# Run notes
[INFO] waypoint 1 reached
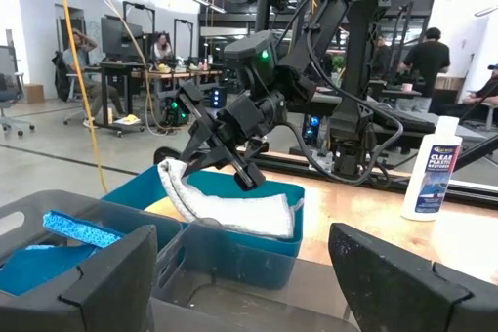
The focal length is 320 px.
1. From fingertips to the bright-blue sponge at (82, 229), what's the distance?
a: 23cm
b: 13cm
a
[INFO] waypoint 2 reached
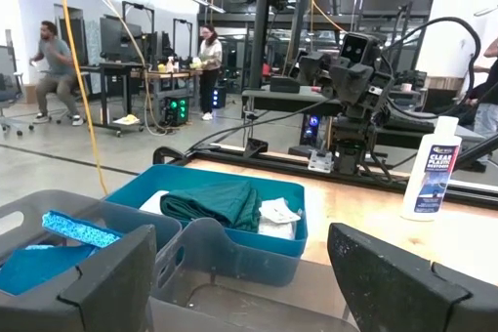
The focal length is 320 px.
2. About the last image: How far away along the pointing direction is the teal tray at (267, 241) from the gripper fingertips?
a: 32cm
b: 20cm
b
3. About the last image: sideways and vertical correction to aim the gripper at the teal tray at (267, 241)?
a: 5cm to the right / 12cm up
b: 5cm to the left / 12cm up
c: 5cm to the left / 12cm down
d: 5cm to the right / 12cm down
d
